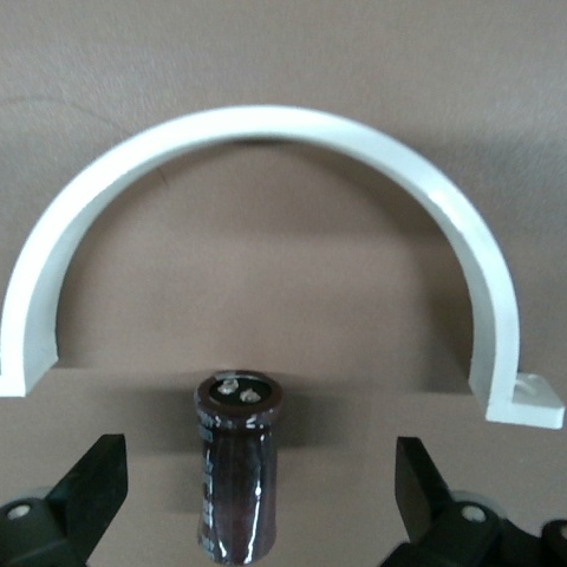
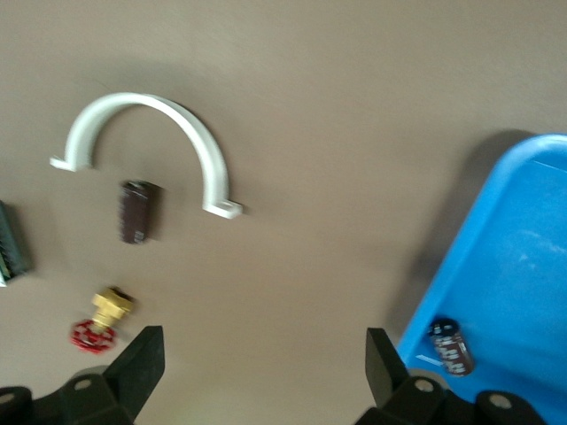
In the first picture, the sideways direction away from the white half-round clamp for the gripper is left.
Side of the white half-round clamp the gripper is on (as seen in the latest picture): right
